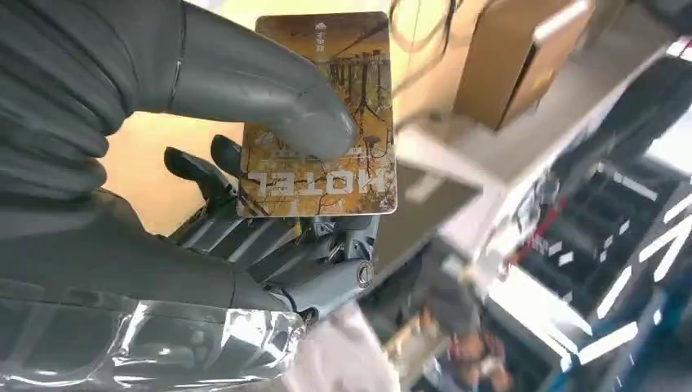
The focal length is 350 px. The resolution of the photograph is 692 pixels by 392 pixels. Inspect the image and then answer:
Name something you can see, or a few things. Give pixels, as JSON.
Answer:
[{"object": "card", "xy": [359, 82]}]

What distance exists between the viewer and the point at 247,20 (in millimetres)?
377
